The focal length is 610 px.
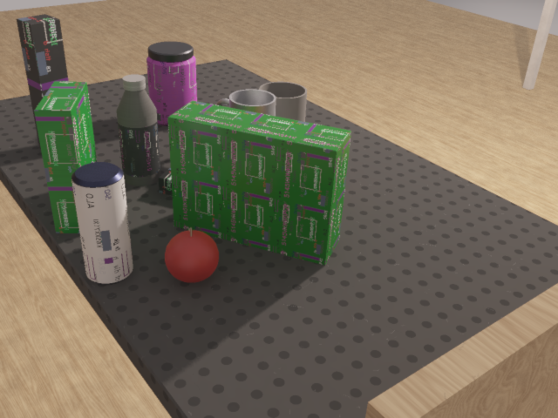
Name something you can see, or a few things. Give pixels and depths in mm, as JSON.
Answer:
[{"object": "can", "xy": [103, 222], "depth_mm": 645}, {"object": "bottle", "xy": [138, 133], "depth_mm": 846}, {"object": "box", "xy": [258, 179], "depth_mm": 715}]

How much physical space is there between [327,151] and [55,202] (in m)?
0.346

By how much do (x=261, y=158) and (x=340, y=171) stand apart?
9.3cm

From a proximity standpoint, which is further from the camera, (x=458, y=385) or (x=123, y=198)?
(x=123, y=198)

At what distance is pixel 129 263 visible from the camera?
69.6 centimetres

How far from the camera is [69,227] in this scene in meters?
0.772

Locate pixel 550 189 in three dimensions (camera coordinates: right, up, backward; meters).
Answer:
(1.200, 0.087, -2.680)

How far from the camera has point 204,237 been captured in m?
0.687

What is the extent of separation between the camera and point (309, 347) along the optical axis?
619mm

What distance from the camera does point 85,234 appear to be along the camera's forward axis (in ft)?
2.153

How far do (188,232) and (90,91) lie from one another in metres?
0.636

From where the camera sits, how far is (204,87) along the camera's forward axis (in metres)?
1.249

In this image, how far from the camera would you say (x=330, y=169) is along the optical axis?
673 mm

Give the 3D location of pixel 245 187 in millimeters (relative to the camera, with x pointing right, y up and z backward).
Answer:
(-40, 26, -727)

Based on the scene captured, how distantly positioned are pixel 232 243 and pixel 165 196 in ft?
0.500

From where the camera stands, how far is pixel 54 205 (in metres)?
0.753

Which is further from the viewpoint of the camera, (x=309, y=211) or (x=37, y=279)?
(x=37, y=279)

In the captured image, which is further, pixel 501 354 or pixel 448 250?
pixel 448 250
